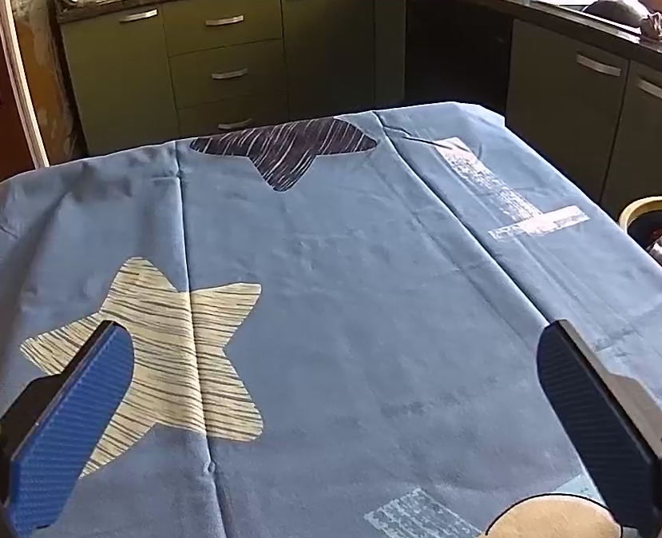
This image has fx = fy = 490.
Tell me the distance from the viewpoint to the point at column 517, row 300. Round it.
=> 15 inches, roughly.
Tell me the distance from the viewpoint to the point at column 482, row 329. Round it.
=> 14 inches, roughly.
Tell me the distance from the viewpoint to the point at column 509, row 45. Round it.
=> 45 inches, roughly.
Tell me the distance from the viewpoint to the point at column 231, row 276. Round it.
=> 17 inches, roughly.
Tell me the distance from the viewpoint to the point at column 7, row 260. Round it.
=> 18 inches, roughly.
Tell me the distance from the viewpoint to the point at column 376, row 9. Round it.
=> 70 inches, roughly.
